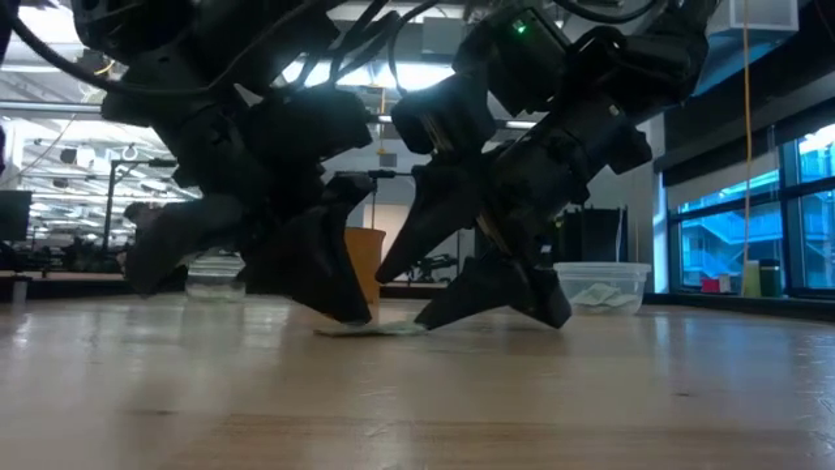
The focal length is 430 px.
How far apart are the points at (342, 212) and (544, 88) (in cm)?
16.1
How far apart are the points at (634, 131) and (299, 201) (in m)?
0.24
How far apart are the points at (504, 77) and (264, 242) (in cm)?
19.5
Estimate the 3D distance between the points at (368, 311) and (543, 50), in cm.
21.0
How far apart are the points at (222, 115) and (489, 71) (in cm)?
18.0
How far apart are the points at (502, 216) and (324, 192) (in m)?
0.12
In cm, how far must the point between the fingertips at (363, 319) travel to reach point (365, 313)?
0.6
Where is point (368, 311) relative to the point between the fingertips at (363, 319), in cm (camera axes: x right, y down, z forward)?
0.3, -0.5, 0.0
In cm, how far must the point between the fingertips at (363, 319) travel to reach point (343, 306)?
1.6
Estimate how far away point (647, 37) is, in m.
0.29
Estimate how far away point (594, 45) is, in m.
0.29
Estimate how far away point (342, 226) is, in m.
0.28
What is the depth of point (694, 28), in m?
0.31
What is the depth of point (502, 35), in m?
0.29
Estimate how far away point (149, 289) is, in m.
0.19
